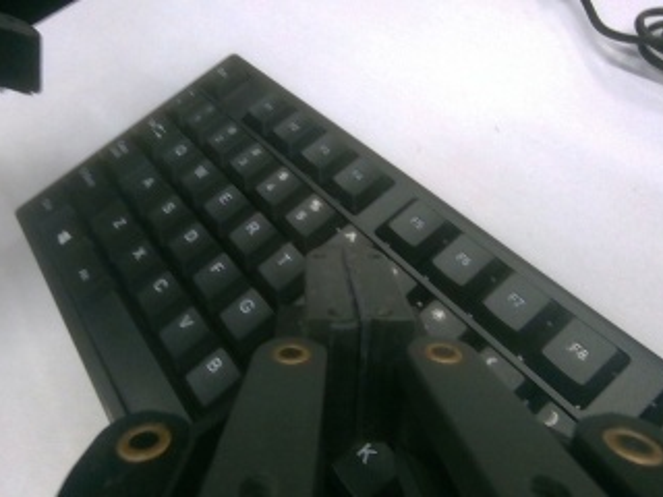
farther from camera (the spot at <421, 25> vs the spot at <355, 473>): the spot at <421, 25>
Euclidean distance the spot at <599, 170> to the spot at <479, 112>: 2 inches
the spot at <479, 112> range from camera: 8 inches
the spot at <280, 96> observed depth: 8 inches
